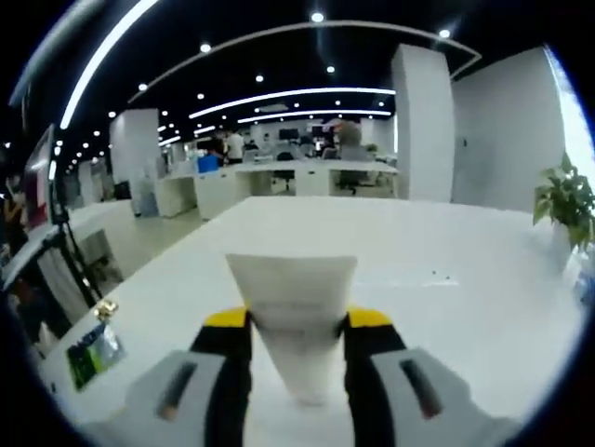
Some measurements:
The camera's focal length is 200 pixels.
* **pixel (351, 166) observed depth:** 2.27 m
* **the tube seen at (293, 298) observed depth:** 0.08 m
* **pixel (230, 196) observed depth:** 2.50 m
